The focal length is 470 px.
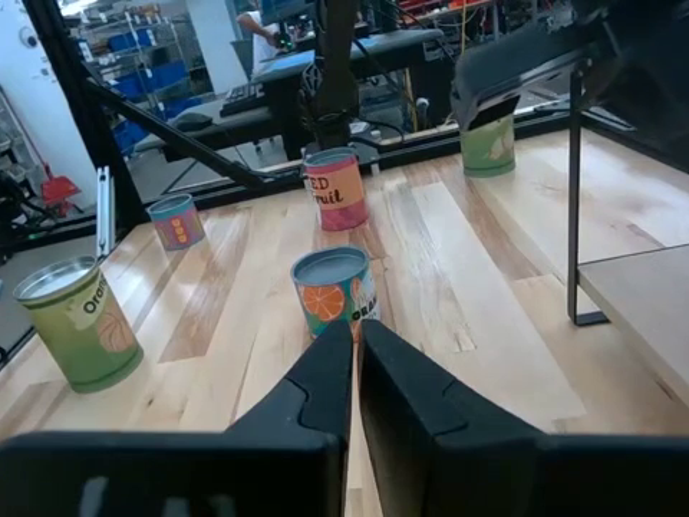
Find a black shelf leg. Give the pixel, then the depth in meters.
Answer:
[573,201], 0.297 meters

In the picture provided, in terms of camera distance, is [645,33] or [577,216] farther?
[577,216]

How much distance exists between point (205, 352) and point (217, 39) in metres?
3.610

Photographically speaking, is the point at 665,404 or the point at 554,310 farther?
the point at 554,310

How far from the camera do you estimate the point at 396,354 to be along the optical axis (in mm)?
85

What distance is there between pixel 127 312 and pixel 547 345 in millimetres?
415

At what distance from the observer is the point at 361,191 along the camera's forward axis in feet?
1.852

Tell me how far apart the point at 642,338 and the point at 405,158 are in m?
0.527

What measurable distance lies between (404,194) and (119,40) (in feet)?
10.680

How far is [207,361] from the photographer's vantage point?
38.4 cm

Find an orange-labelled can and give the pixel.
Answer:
(333, 296)

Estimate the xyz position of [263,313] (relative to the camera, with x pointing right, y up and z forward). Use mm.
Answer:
(-77, -52, 434)

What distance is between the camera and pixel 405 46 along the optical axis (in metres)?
1.091

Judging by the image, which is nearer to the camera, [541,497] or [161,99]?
[541,497]

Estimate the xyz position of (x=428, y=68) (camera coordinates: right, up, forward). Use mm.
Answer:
(228, 521, 1298)

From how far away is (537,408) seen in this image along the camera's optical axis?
276 mm

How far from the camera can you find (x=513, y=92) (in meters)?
0.200

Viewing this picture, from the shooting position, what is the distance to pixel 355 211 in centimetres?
56.1

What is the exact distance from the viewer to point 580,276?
31.3cm
